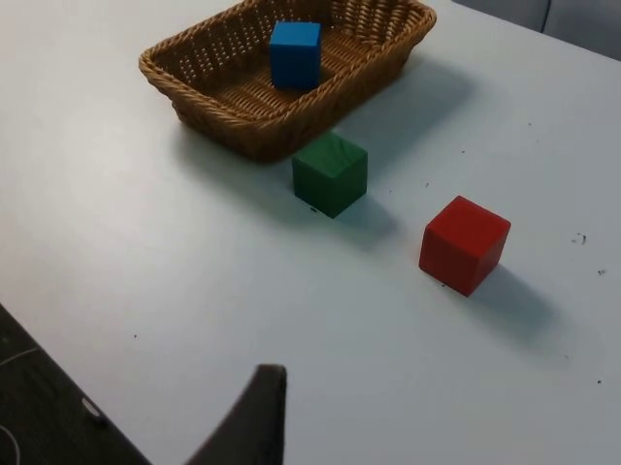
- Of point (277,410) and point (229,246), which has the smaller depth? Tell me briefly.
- Between point (229,246) and point (277,410), the nearer to the camera turns out to be point (277,410).
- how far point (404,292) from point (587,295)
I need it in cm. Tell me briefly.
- From point (404,292) to point (587,295) it is 14.8 centimetres.
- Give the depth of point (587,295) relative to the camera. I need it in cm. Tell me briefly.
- Measured from the camera, point (587,295) is 48.7 centimetres away.
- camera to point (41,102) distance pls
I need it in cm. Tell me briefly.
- Looking through the camera, point (41,102) is about 68.5 centimetres away.
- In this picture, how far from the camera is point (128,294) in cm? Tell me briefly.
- The distance from the camera to point (128,294) is 49.6 centimetres.
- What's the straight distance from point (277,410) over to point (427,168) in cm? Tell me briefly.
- The real-world distance between point (277,410) and point (427,168) is approximately 52.6 centimetres.
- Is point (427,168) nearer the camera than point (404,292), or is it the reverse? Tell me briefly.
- For point (427,168) versus point (404,292), closer to the camera is point (404,292).
